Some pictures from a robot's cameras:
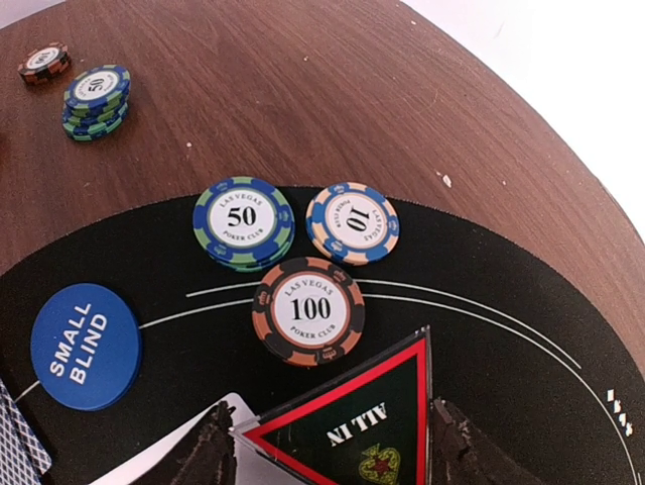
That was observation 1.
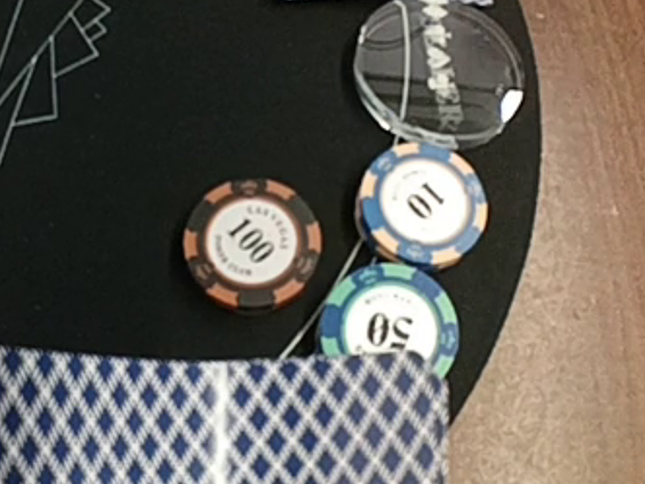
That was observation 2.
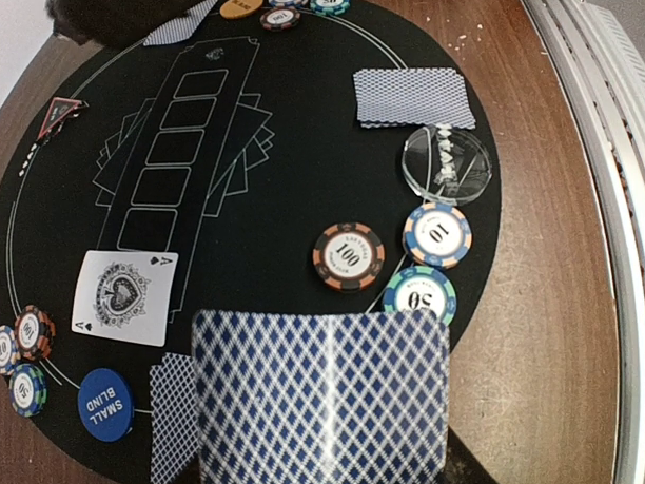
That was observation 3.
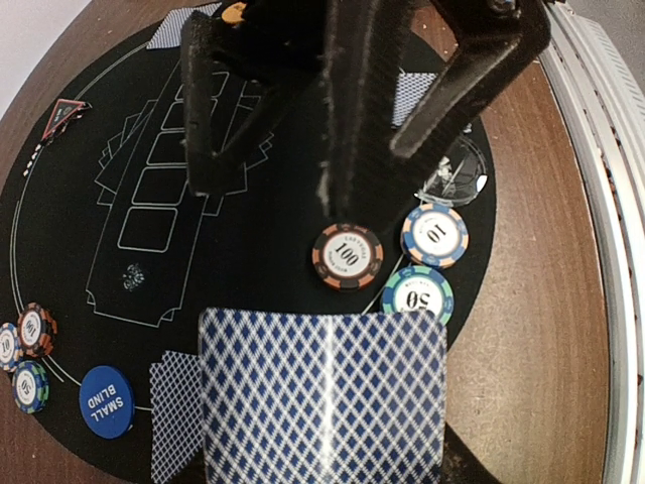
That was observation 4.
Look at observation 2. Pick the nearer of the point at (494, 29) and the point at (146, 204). point at (146, 204)
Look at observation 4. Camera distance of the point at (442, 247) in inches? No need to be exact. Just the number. 7
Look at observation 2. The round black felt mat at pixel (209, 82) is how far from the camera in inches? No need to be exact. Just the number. 9
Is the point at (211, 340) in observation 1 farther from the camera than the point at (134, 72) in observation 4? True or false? False.
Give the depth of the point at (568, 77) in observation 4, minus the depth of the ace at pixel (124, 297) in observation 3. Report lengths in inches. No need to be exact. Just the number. 2
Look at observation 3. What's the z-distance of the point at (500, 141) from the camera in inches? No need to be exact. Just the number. 9
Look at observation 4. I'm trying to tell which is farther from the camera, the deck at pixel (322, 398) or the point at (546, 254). point at (546, 254)
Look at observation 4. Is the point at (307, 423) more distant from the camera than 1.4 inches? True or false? True.
